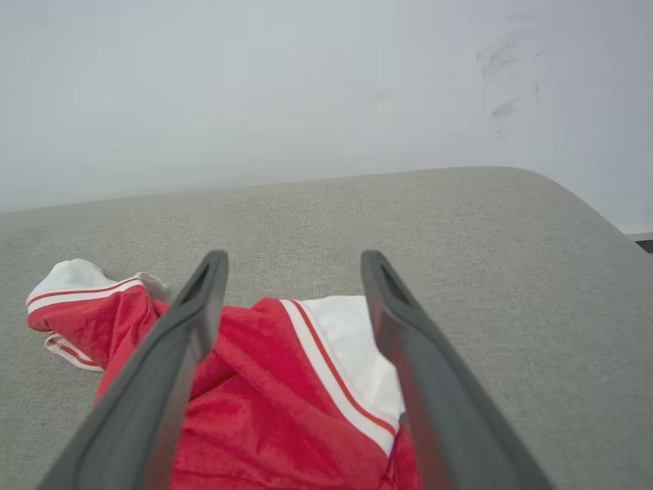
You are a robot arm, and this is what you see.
**From where the camera sits, does the garment at pixel (x=277, y=401) lie nearer than point (x=258, y=75)?**
Yes

**What's the distance to point (x=14, y=390) from the camera position? Use cm.**
21.8cm

**I'm trying to tell which is farther from the camera, point (x=590, y=71) or point (x=159, y=19).**
Point (x=590, y=71)

**How far back from the lens is point (x=261, y=90)? Use cm.**
56.3cm

